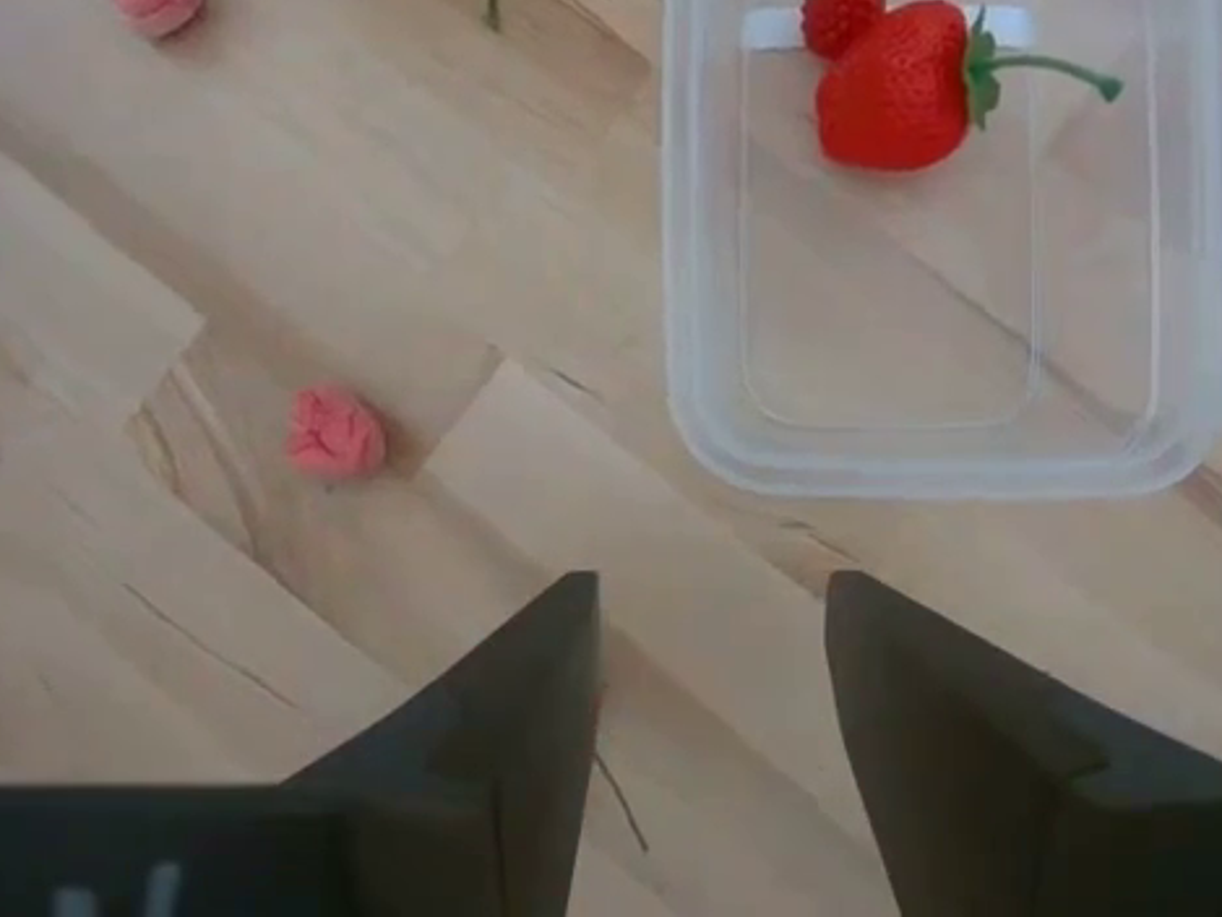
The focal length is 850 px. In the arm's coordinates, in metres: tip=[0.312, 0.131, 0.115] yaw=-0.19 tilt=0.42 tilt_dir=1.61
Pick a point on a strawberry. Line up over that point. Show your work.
Strawberry: at (892, 92)
Going straight down, the gripper lands at: (731, 545)
Error right in the image ~ 0.040 m
Error up in the image ~ 0.114 m
Image right, in the arm's axes = (cos(yaw), sin(yaw)) = (cos(-0.19), sin(-0.19)) = (0.982, -0.189)
Image up, in the arm's axes = (-sin(yaw), cos(yaw)) = (0.189, 0.982)
Move = error right * image right + error up * image up = 0.040 * (0.982, -0.189) + 0.114 * (0.189, 0.982) = (0.061, 0.104) m
Goal = tip + move = (0.312, 0.131) + (0.061, 0.104) = (0.373, 0.235) m
Distance to move = sqrt(0.061**2 + 0.104**2) = 0.121 m
Already lined up (within 0.02 m)? 0.121 >= 0.02, so no
